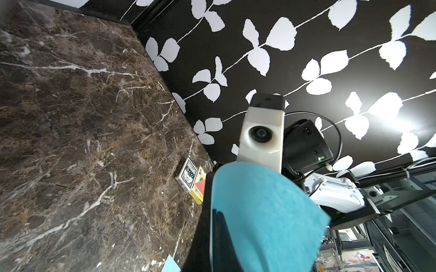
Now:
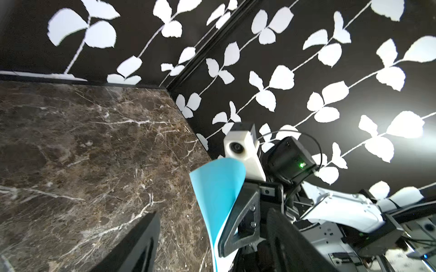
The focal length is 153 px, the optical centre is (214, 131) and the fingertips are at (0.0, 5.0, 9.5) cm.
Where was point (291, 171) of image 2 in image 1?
[304, 163]
